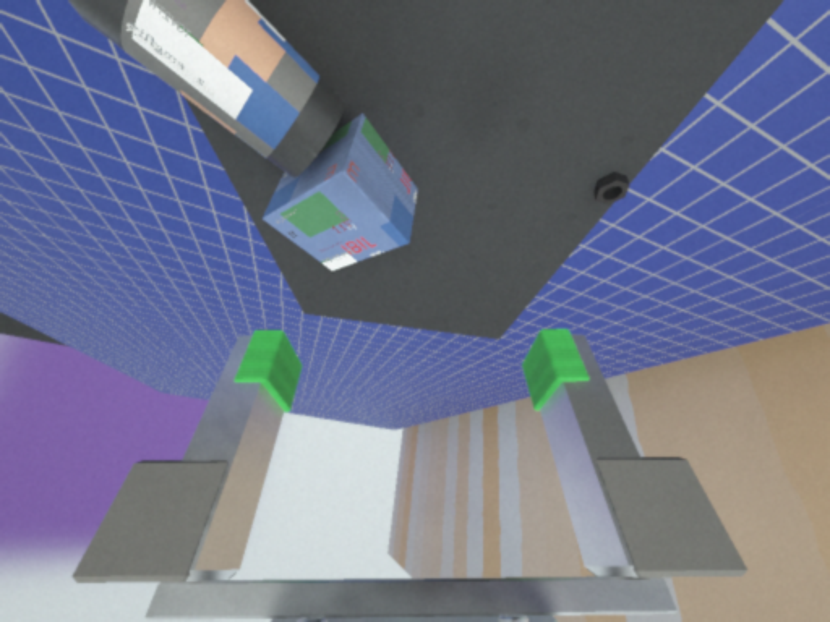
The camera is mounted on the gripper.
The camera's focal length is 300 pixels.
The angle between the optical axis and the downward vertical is 62°.
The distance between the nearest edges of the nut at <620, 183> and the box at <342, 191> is 11 cm.
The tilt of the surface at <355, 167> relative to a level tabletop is 90°.
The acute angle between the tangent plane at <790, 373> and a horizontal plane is 90°.
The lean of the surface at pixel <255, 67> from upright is 38°.
